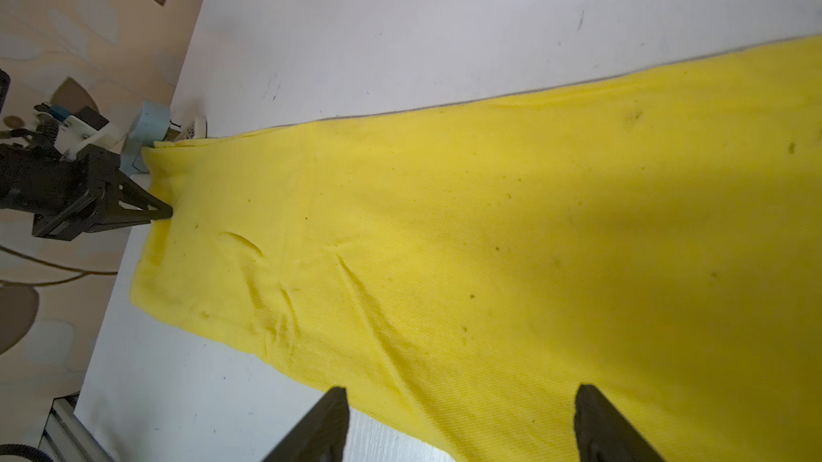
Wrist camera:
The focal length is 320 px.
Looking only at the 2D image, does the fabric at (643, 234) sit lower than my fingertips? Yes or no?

No.

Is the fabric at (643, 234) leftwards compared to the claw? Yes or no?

No.

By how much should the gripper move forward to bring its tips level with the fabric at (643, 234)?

Approximately 85 millimeters.

